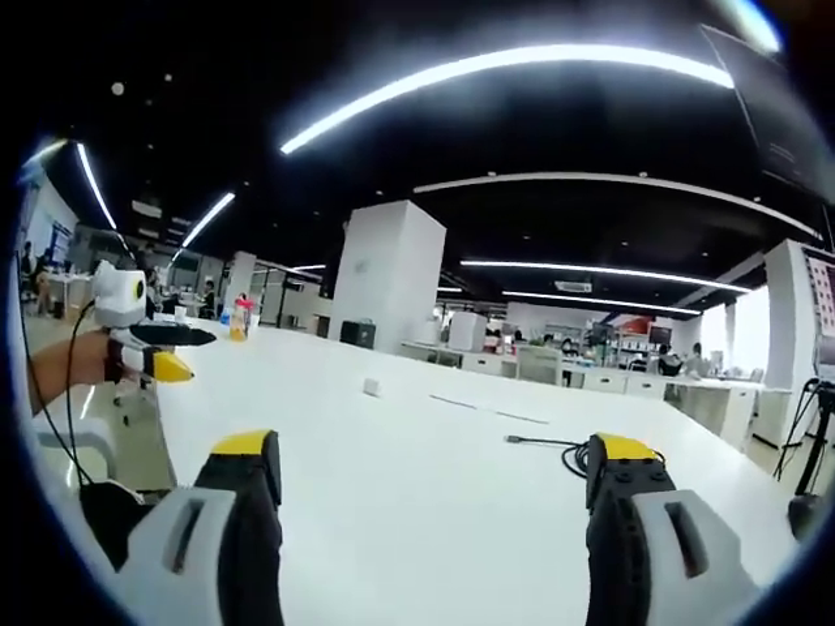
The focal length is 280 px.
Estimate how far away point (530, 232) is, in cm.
404.5
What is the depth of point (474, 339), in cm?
287.5
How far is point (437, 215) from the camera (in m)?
4.057
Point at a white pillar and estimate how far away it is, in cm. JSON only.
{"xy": [389, 264], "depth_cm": 349.4}
